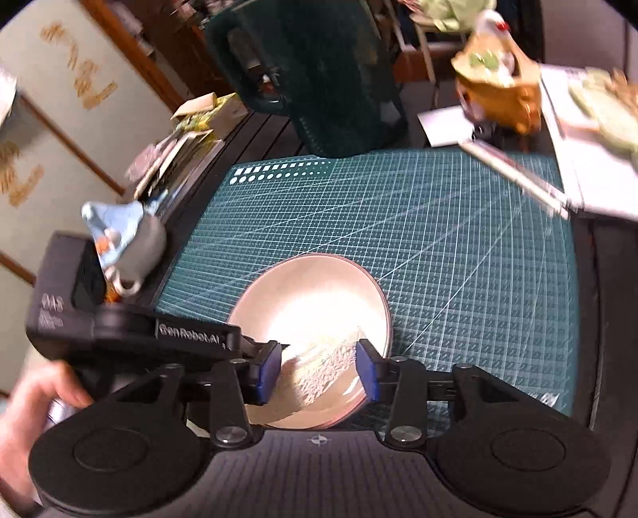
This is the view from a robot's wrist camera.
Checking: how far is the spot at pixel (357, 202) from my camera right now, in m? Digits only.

0.290

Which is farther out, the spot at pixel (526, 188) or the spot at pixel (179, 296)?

spot at pixel (179, 296)

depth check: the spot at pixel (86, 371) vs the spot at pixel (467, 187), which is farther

spot at pixel (467, 187)

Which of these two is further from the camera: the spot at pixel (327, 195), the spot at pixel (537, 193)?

spot at pixel (327, 195)

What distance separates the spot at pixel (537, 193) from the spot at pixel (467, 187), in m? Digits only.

0.069

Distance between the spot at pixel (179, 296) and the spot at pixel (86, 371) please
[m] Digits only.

0.204

